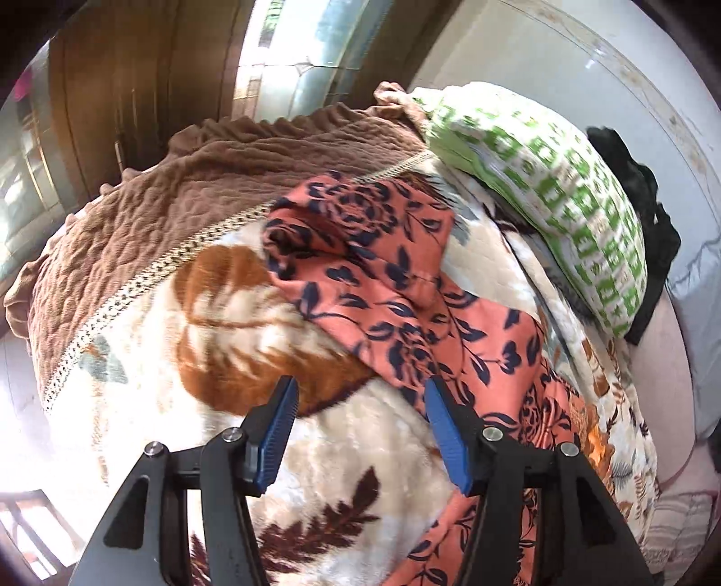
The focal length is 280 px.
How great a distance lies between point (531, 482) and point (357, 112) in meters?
0.430

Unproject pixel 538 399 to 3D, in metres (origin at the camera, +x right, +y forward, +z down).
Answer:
(0.184, 0.230, 0.092)

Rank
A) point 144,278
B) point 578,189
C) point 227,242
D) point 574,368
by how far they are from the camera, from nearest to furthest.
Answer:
point 144,278
point 227,242
point 578,189
point 574,368

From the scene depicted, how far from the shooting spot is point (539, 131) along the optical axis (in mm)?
268

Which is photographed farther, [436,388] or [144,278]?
[144,278]

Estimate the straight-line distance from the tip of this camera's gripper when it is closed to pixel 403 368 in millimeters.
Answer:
40

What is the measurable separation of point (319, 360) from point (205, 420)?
81mm

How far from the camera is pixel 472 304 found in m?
0.249

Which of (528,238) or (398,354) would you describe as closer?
(398,354)

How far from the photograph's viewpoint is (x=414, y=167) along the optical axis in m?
0.337

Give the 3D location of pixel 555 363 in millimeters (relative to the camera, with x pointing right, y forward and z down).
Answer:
(260, 294, 71)

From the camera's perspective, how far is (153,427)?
116 millimetres

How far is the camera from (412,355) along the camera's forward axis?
0.563 ft

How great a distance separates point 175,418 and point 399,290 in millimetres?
174

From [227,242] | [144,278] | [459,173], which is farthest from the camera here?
[459,173]

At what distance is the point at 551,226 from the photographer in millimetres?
321

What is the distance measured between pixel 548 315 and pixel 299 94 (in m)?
0.767

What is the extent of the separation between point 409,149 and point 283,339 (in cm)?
33.8

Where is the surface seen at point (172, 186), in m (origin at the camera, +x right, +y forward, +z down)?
(-0.160, 0.179, -0.106)

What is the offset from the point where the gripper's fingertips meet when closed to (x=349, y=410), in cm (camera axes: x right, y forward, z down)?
(-0.6, 3.7, 2.9)

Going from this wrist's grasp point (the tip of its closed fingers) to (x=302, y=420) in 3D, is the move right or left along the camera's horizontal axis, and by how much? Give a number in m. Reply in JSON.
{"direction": "left", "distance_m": 0.034}

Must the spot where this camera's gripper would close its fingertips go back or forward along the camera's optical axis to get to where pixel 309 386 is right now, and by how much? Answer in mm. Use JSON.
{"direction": "forward", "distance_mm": 34}

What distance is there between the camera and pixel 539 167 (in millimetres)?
275

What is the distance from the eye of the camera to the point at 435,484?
16.4 cm

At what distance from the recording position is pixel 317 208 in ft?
0.609

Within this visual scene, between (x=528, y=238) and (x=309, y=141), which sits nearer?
(x=309, y=141)

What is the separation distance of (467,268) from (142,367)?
0.311m
